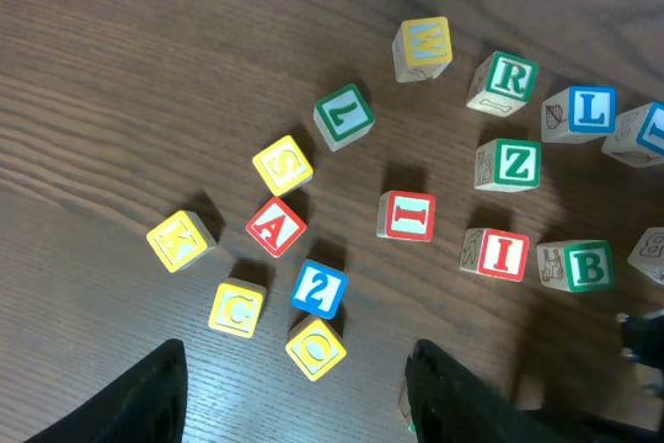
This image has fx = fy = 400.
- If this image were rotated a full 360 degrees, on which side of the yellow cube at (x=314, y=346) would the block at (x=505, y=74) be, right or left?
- right
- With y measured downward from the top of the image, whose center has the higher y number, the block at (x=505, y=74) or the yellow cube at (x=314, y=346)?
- the yellow cube
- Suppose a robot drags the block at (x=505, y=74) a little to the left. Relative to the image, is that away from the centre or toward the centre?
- toward the centre
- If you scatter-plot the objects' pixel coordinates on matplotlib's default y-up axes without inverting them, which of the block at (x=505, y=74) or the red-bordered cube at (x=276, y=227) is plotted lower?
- the block
